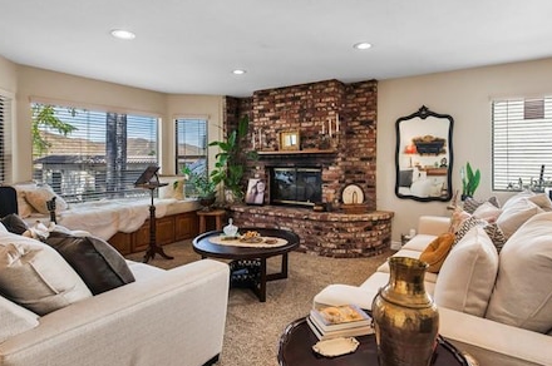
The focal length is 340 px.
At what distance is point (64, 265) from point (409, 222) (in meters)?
4.07

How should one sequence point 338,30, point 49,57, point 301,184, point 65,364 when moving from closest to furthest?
point 65,364
point 338,30
point 49,57
point 301,184

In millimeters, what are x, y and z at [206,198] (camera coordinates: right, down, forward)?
(-1076, 222, 5339)

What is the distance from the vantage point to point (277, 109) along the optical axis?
5213 millimetres

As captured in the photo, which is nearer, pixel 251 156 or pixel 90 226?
pixel 90 226

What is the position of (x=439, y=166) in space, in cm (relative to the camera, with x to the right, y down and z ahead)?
(212, -23, 429)

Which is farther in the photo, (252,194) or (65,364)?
(252,194)

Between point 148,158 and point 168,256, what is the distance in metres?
1.84

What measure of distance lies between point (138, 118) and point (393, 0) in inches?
170

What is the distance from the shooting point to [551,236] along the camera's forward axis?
4.52 ft

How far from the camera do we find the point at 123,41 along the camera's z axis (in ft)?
10.4

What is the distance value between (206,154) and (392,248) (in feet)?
11.0

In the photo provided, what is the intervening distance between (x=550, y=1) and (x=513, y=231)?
1.66 m

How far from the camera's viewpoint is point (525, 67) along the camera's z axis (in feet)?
12.2

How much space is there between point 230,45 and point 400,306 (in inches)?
116

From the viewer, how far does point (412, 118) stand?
4.42 metres

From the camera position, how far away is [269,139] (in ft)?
17.6

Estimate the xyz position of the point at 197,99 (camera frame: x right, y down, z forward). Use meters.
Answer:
(-1.32, -1.44, 5.70)

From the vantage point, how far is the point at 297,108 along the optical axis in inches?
196

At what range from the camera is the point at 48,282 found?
1.48m

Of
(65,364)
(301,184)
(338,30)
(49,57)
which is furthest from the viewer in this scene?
(301,184)

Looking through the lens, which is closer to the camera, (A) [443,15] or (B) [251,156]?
(A) [443,15]

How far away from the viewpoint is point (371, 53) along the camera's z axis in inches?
135
